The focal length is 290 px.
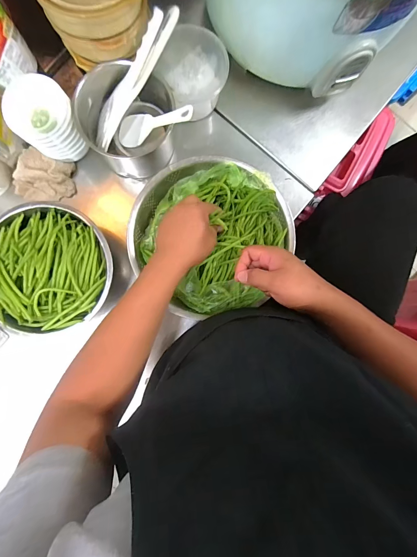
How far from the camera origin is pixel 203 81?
0.543m

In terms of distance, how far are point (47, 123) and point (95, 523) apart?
1.925ft

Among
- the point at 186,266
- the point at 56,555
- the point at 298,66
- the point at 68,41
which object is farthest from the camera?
the point at 298,66

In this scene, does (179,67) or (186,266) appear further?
(179,67)

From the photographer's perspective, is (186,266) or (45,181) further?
(45,181)

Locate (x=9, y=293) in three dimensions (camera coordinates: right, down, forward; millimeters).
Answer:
(-349, 26, 505)

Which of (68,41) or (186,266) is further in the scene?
(68,41)

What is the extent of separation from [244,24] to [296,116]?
7.98 inches

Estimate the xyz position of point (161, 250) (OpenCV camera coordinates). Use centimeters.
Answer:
(-7.2, -4.2, 43.8)

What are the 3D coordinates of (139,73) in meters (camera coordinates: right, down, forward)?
(-0.121, -0.357, 0.502)

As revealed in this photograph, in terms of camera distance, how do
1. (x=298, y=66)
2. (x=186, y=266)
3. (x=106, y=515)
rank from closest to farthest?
1. (x=106, y=515)
2. (x=186, y=266)
3. (x=298, y=66)

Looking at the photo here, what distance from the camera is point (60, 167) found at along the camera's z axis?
0.585 m

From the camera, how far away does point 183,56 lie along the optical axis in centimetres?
54.8

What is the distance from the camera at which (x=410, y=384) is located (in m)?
0.335

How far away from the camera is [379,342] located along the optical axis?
0.361m

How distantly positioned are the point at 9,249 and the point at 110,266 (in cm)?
17.8

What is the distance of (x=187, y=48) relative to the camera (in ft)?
1.777

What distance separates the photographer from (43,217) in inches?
20.85

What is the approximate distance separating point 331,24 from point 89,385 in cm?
63.5

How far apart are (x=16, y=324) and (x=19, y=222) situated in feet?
0.601

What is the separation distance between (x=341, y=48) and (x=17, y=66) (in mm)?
549

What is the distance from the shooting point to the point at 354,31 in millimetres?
462

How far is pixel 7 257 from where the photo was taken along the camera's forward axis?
50.5 cm
